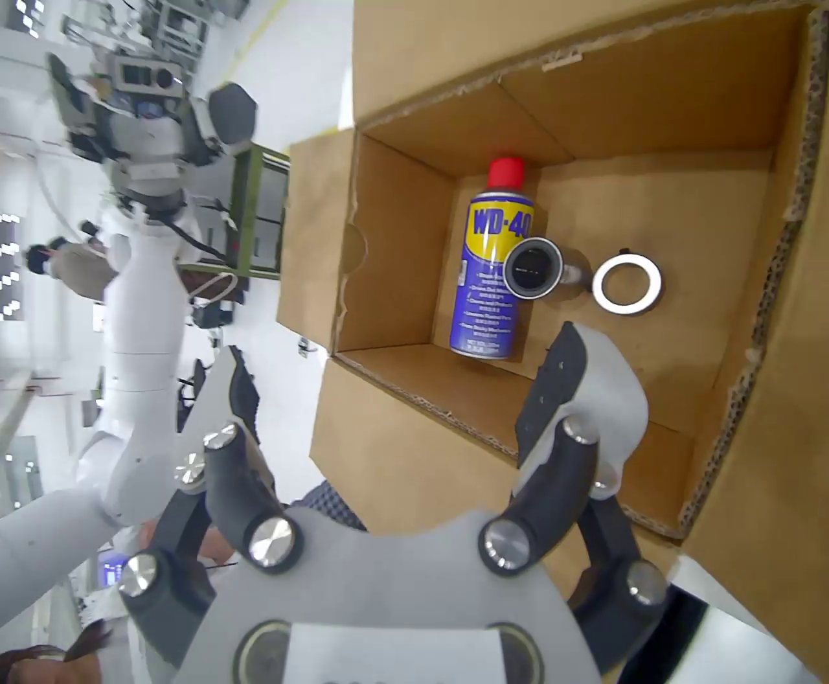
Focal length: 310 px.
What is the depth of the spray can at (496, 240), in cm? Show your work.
Physical span ~ 19.8 cm
Opposite edges: (479, 357), (509, 157)
Span in the image = sqrt((509 - 479)**2 + (357 - 157)**2) = 202 px
Distance from the camera = focal length * physical span / span in the image = 310 * 19.8 / 202 = 30.4 cm
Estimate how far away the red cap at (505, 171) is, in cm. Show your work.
Physical span ~ 3.4 cm
Opposite edges: (489, 171), (524, 173)
Span in the image = sqrt((524 - 489)**2 + (173 - 171)**2) = 35 px
Distance from the camera = focal length * physical span / span in the image = 310 * 3.4 / 35 = 30.1 cm
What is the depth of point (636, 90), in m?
0.169
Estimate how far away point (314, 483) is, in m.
1.824
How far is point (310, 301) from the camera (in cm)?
35.2
